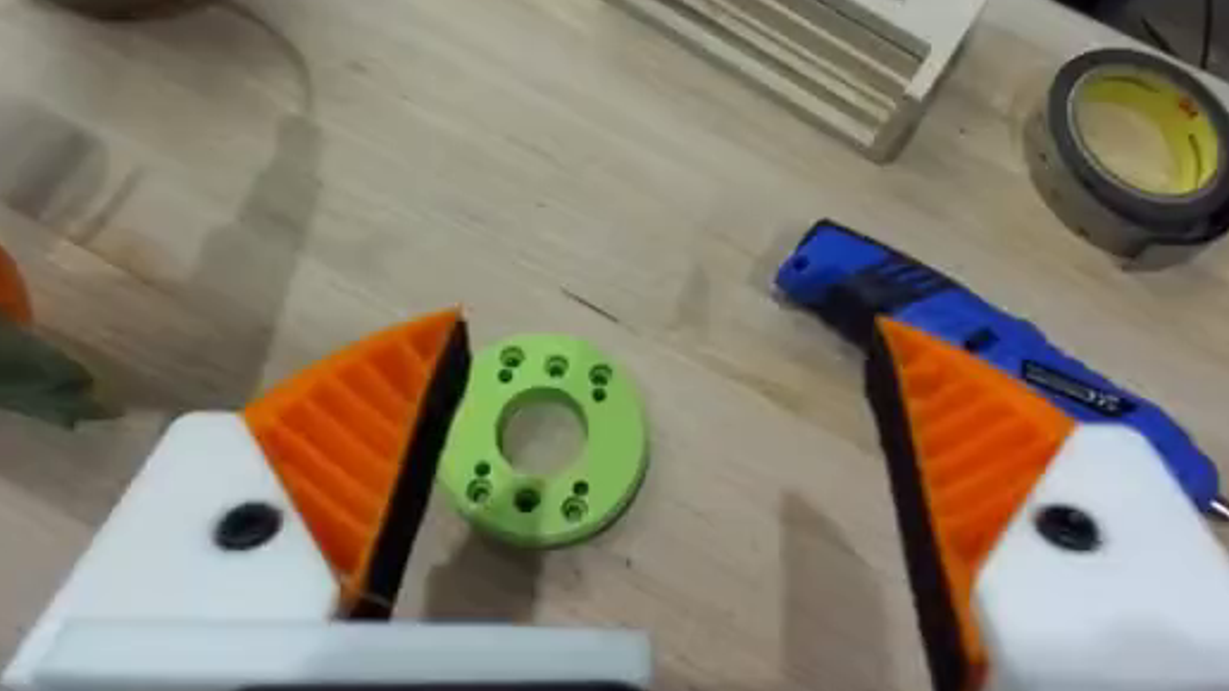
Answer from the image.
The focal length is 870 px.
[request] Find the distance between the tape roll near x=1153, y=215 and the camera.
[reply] I'd say 428 mm.
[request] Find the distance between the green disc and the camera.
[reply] I'd say 342 mm.
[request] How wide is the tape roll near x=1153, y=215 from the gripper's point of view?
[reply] Somewhere near 113 mm.
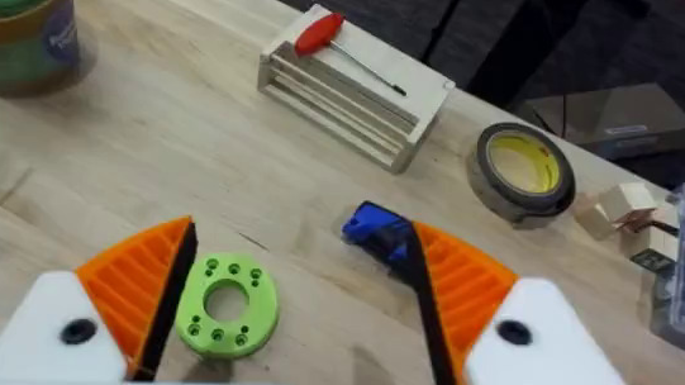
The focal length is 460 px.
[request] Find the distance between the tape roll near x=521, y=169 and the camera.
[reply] I'd say 521 mm.
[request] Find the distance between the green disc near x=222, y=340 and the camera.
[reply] I'd say 365 mm.
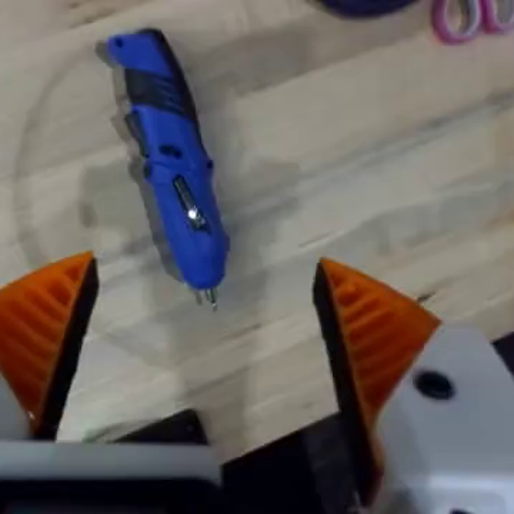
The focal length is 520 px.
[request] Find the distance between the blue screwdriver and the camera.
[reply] I'd say 388 mm.
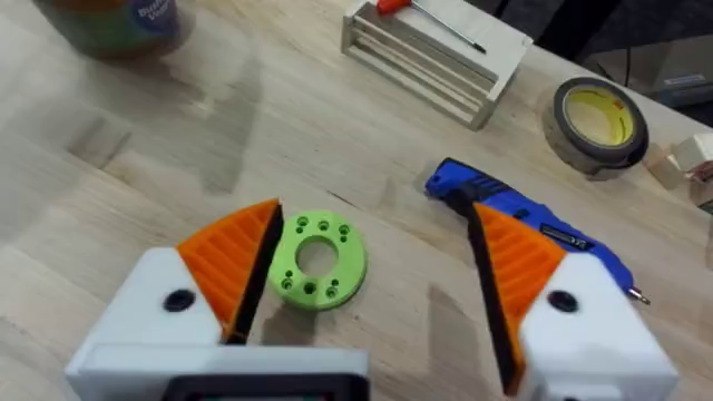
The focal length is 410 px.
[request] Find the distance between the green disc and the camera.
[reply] I'd say 342 mm.
